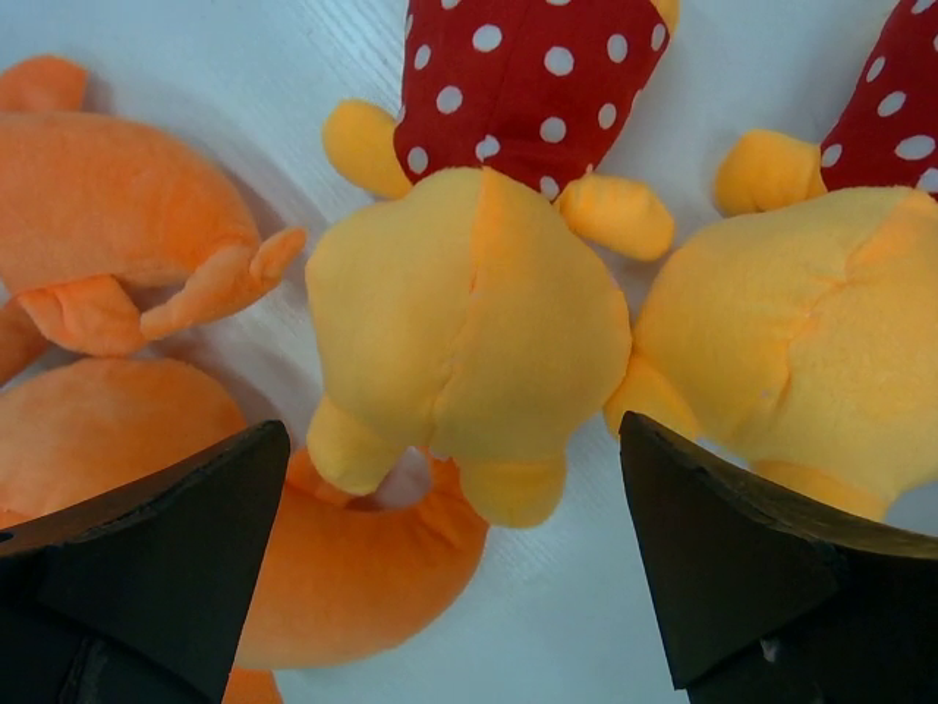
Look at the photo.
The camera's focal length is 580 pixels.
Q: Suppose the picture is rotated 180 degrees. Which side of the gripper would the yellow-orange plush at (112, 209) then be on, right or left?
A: right
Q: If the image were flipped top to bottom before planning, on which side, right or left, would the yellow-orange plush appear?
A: left
